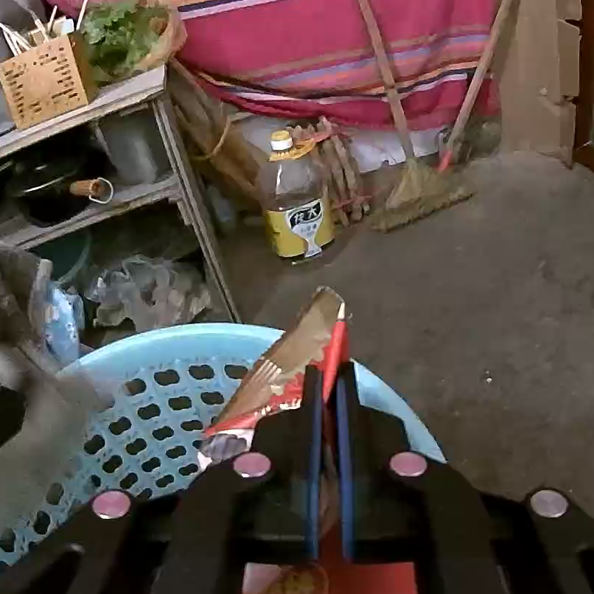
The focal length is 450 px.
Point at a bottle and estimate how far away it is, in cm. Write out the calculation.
Position in the image: (297, 211)
Edges: (285, 129), (304, 260)
Span in pixels = √((304 − 285)² + (260 − 129)²) = 132 px
Real span ≈ 31.1 cm
Distance = focal length × real span / span in pixels = 450 × 31.1 / 132 = 106.0 cm
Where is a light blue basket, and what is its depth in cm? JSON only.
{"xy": [154, 364], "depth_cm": 25.9}
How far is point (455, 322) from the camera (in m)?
0.91
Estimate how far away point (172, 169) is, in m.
0.74
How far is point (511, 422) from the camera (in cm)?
70.5
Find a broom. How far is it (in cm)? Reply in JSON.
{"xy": [420, 191], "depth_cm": 122.7}
